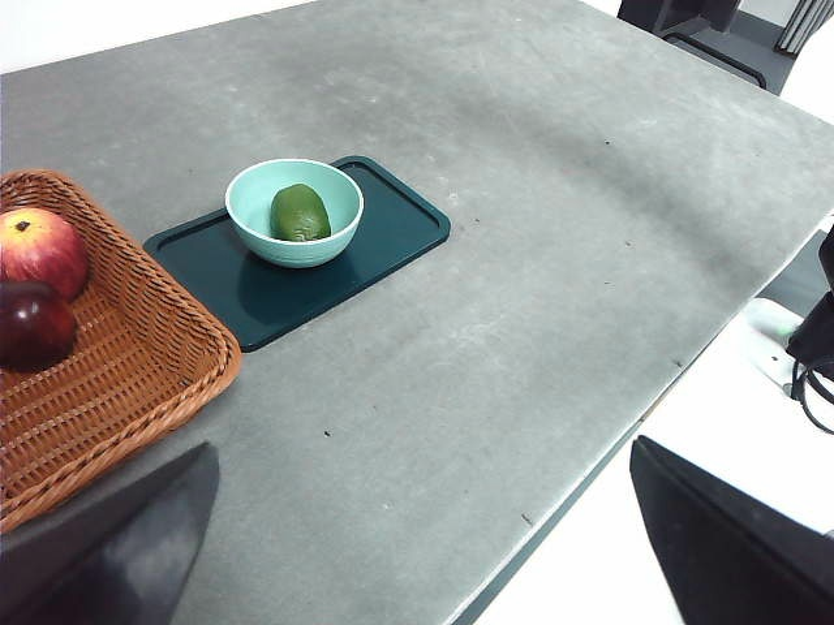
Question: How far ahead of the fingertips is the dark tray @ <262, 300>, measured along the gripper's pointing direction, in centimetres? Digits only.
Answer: 39.2

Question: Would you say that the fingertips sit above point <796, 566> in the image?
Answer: yes

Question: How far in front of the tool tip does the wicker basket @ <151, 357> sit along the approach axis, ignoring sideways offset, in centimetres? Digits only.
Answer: 31.6

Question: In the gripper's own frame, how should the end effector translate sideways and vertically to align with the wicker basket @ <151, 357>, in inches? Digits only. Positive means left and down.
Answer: [+8.5, +4.9]

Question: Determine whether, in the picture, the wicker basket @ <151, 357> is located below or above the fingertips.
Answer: above

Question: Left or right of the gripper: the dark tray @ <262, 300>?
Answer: left

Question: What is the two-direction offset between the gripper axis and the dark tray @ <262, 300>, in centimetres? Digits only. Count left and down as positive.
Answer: [+14.7, +10.3]

